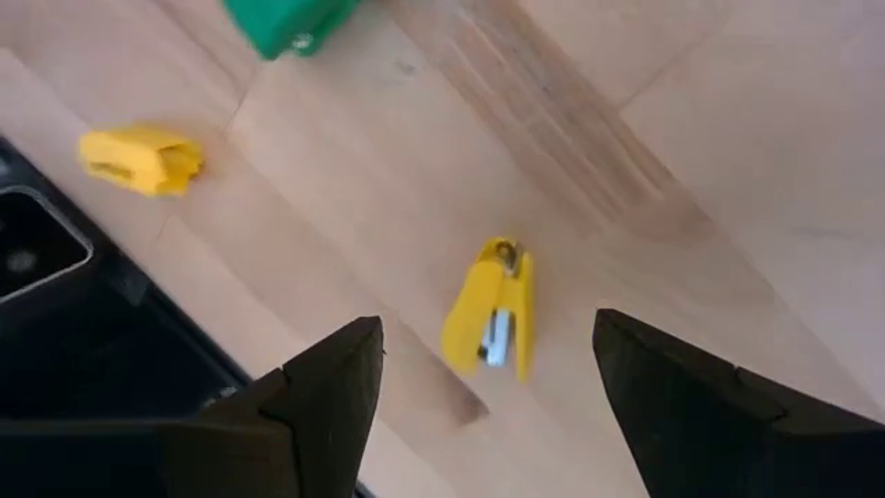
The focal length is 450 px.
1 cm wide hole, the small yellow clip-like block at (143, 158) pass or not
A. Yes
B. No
B. No
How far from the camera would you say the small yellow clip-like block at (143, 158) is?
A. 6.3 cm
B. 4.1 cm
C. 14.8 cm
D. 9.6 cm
C. 14.8 cm
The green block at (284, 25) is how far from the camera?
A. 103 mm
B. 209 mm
A. 103 mm
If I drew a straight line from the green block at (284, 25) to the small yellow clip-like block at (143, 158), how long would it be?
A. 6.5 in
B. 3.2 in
B. 3.2 in
